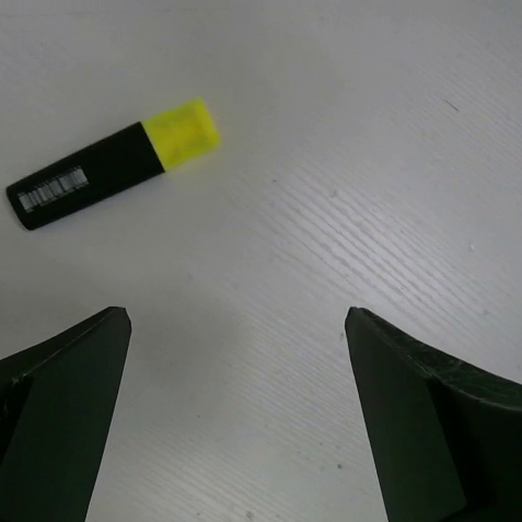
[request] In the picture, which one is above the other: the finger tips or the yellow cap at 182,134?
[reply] The yellow cap at 182,134.
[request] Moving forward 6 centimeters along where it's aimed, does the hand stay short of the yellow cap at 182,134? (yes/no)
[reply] Yes.
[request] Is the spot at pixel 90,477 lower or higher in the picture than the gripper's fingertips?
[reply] Lower.
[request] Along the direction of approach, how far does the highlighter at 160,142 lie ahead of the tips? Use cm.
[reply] 9.6 centimeters.
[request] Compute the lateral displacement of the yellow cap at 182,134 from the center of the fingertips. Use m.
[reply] 0.028 meters to the left.
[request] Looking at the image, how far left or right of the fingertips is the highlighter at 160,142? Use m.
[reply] 0.038 meters to the left.
